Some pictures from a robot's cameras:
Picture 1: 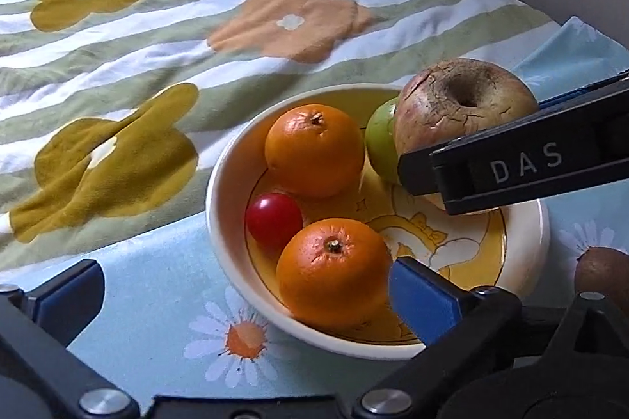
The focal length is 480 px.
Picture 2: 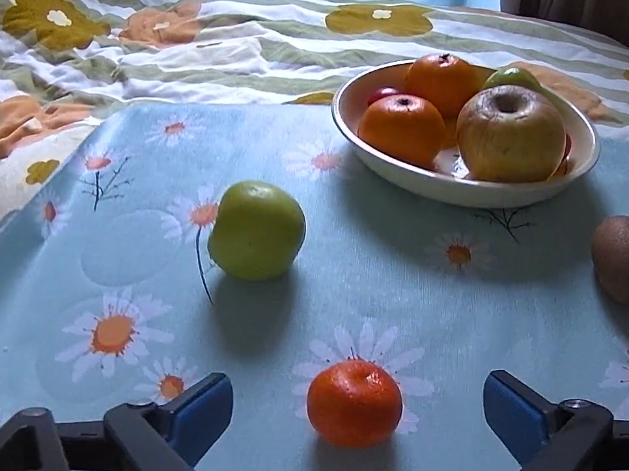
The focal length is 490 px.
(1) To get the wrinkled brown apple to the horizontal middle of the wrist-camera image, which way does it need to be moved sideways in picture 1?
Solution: left
